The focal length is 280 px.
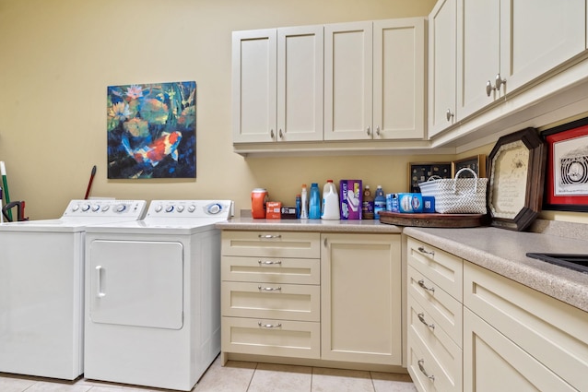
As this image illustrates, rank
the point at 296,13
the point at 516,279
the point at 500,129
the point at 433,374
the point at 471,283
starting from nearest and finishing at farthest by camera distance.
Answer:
the point at 516,279 → the point at 471,283 → the point at 433,374 → the point at 500,129 → the point at 296,13

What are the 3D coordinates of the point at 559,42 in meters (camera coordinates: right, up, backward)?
(0.80, 0.46, -0.85)

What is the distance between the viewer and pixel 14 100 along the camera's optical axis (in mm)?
2680

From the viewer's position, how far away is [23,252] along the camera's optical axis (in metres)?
1.65

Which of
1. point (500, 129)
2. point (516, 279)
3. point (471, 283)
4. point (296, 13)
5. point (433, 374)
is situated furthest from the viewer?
point (296, 13)

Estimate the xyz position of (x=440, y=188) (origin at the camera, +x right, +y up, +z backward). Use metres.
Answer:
(0.83, 0.04, -1.60)

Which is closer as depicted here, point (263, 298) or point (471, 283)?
point (471, 283)

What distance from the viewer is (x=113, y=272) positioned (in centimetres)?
160

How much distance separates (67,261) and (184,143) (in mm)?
1199

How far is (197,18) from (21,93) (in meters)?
1.86

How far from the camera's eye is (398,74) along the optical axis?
74.1 inches

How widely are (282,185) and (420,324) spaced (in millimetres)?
1383

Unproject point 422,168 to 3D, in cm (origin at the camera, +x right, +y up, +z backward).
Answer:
(98, 21, -215)

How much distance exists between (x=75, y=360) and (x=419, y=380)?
6.23 ft

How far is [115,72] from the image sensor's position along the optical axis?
2.53 metres

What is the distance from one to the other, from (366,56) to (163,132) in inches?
68.7

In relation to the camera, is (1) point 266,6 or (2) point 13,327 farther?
(1) point 266,6

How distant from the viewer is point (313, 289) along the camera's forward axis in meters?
1.70

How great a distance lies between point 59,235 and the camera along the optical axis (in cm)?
161

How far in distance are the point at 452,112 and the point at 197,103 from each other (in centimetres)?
193

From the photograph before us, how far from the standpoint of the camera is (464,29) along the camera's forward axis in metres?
1.41

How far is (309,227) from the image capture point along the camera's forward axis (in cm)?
168

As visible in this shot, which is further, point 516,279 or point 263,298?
point 263,298
